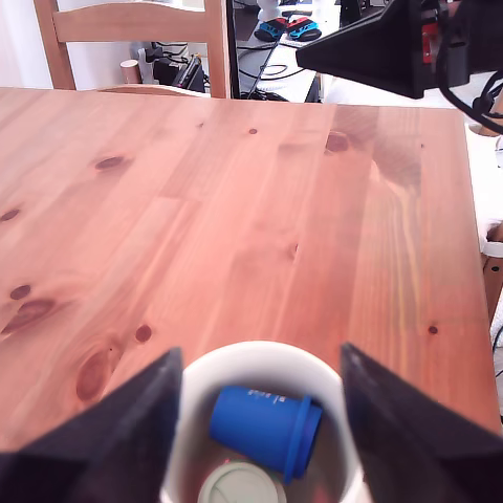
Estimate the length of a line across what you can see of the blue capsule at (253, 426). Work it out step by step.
Physical span ≈ 4.4 cm
Endpoints: (212, 414), (314, 444)
Span in the image = √((314 - 212)² + (444 - 414)²) = 106 px
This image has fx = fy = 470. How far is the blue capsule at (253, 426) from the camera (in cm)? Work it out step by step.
Depth = focal length × physical span / span in the image = 470 × 4.4 / 106 = 19.5 cm
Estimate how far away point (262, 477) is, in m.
0.195
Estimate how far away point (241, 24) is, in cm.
177.5
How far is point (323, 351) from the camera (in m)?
0.298
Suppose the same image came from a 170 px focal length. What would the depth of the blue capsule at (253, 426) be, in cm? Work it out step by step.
Depth = focal length × physical span / span in the image = 170 × 4.4 / 106 = 7.1 cm
